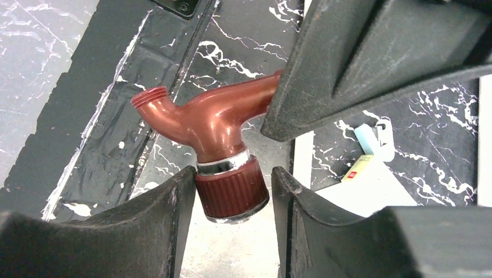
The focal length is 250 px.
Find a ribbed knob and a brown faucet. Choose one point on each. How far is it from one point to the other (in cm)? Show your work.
Ribbed knob: pixel (232, 191), depth: about 12.6 cm
Brown faucet: pixel (200, 124), depth: about 12.5 cm
Difference across the image: about 3.7 cm
Depth difference = 12.6 - 12.5 = 0.1 cm
Straight-line distance = sqrt(difference across the image^2 + depth difference^2) = sqrt(3.7^2 + 0.1^2) = 3.7 cm
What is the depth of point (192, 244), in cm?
33.0
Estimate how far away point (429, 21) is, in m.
0.09
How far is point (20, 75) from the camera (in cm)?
28.7
